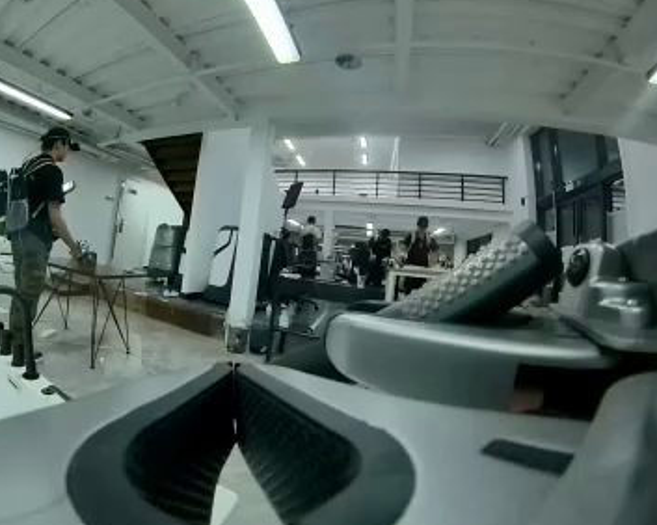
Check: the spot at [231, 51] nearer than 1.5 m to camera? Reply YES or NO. NO
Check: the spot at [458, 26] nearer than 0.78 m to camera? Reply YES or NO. NO
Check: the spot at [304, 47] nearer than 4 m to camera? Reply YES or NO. YES
